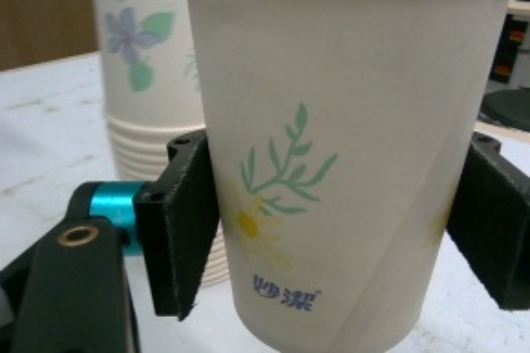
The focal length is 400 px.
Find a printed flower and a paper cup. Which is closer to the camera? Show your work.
Printed flower: at (253, 225), depth ≈ 8.3 cm
Paper cup: at (344, 46), depth ≈ 6.1 cm
Depths: 6.1 < 8.3
Answer: paper cup
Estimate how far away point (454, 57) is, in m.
0.064
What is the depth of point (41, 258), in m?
0.063
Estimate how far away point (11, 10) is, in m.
1.524
